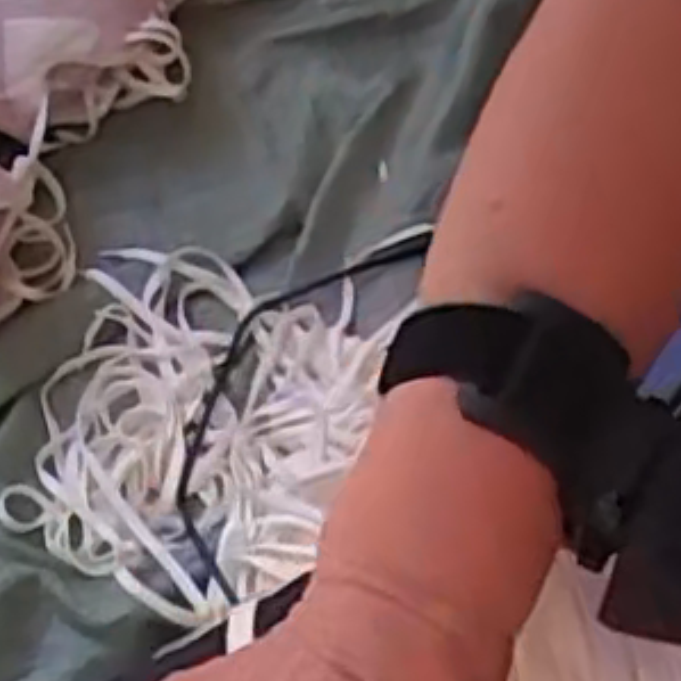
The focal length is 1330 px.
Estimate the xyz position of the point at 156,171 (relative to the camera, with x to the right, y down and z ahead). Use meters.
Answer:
(-0.135, -0.123, 0.963)

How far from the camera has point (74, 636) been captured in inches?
28.64

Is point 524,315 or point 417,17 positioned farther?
point 417,17

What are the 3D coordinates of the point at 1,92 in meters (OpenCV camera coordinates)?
(-0.233, -0.171, 0.900)

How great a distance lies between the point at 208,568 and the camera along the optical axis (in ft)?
2.535

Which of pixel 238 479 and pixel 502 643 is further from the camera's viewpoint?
pixel 238 479

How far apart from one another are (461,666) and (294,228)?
0.654m

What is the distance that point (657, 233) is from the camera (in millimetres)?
330

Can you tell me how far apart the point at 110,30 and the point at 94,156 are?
0.094m

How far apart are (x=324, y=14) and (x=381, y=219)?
0.707ft

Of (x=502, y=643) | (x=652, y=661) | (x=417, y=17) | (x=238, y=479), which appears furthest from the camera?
(x=417, y=17)

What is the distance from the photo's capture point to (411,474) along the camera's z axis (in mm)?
315

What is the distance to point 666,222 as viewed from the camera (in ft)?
1.083

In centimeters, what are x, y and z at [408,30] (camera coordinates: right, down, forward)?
(5.0, -23.3, 101.8)

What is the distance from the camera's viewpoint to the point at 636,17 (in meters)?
0.328

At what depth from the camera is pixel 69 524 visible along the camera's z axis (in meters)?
0.797

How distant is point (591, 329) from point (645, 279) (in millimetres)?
19

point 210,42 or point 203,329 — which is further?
point 210,42

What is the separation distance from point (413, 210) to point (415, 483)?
61.4cm

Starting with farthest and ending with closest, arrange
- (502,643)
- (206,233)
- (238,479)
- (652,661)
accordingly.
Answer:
(206,233) → (238,479) → (652,661) → (502,643)

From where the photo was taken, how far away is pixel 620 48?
32.8 cm

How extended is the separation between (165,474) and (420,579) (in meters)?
0.528

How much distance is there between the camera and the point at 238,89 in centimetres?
99.8
